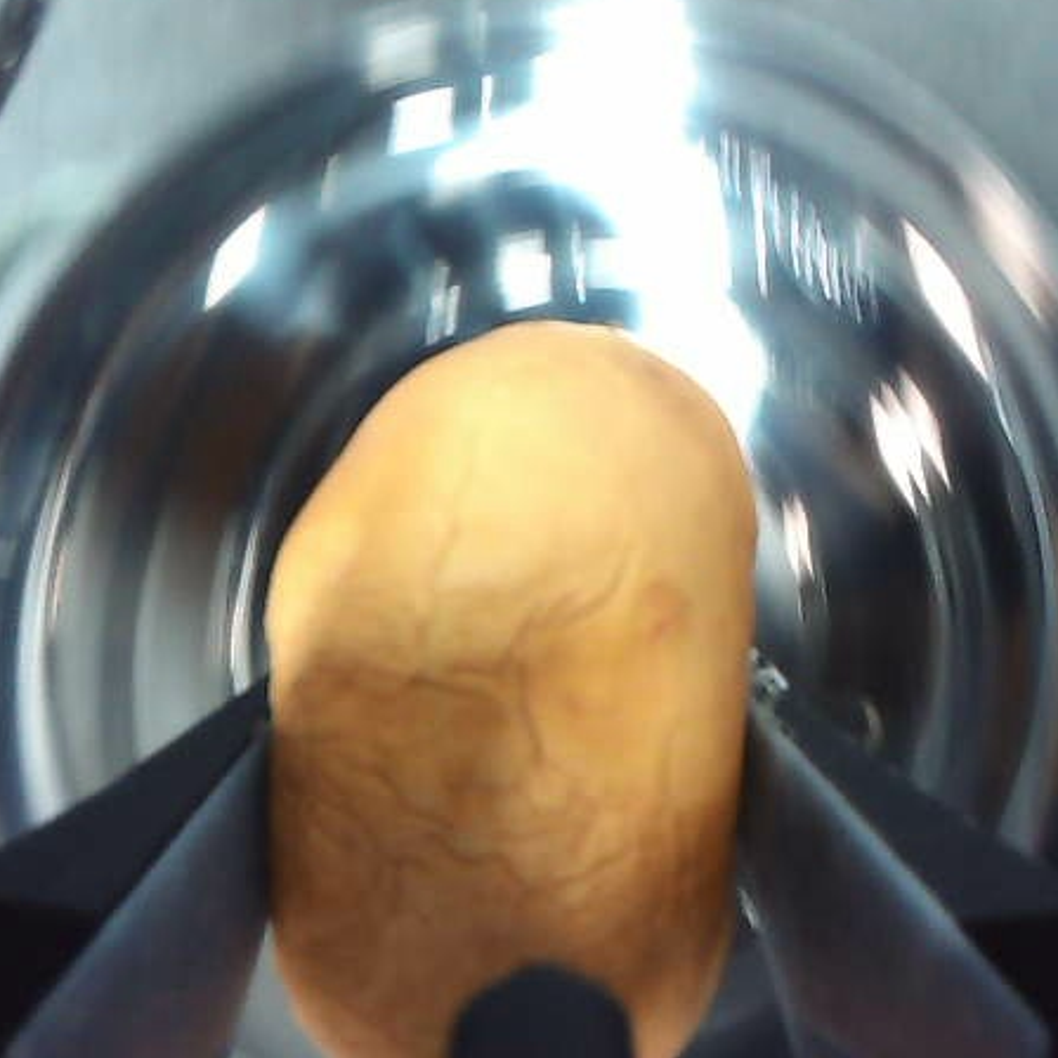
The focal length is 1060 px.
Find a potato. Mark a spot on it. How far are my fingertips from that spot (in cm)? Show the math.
Where the fingertips would meet: at (528, 695), depth ≈ 13.4 cm
Potato: at (506, 686), depth ≈ 9.3 cm
Forward = object depth − fingertip depth = 9.3 − 13.4 = -4.1 cm
Right of the fingertips ≈ -0.2 cm
Down from the fingertips ≈ -0.9 cm
Straight-line distance = √(forward² + right² + down²) = √((-4.1)² + (-0.2)² + (-0.9)²) = 4.2 cm
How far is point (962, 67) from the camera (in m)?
0.340
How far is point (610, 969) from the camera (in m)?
0.094
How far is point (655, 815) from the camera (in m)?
0.095
